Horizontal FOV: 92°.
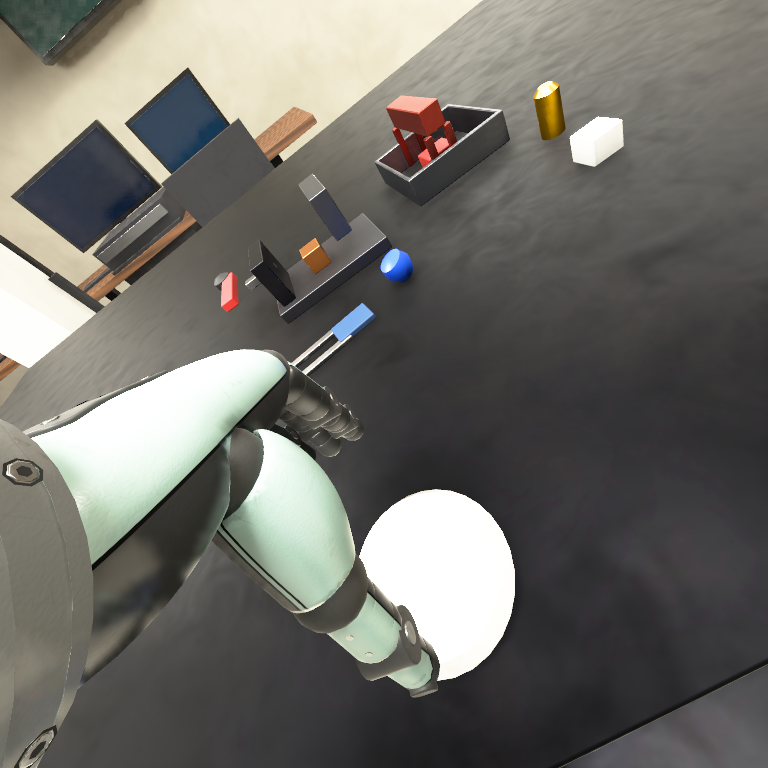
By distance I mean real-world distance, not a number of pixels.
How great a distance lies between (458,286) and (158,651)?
0.418m

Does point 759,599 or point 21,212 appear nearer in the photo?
point 759,599

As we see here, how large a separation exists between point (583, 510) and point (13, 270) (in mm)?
2420

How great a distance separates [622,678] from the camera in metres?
0.163

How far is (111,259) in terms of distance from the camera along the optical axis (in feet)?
7.920

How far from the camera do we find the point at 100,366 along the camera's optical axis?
2.897 feet

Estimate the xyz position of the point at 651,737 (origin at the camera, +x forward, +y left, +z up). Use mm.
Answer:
(181, -132, -174)

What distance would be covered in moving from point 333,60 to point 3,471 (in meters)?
5.199

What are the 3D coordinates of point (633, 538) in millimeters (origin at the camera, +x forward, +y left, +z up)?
(189, -128, -79)

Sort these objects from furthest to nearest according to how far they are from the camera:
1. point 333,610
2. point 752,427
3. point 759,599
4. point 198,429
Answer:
1. point 752,427
2. point 759,599
3. point 333,610
4. point 198,429

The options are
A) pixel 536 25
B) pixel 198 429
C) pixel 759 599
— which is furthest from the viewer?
pixel 536 25

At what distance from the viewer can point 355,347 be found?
0.407m

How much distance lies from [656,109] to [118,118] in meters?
5.001

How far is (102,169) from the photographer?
8.326ft

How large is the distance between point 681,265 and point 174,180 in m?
2.116

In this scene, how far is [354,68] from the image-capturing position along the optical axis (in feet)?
13.132

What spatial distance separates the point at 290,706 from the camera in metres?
0.225

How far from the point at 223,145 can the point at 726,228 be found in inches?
80.48

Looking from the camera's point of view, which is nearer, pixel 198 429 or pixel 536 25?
pixel 198 429

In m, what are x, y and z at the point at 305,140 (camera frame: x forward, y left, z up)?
(4.261, 0.907, 2.815)

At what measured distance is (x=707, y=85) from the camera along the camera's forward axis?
366 millimetres

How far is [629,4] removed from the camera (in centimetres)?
56.9

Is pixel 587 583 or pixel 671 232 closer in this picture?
pixel 587 583
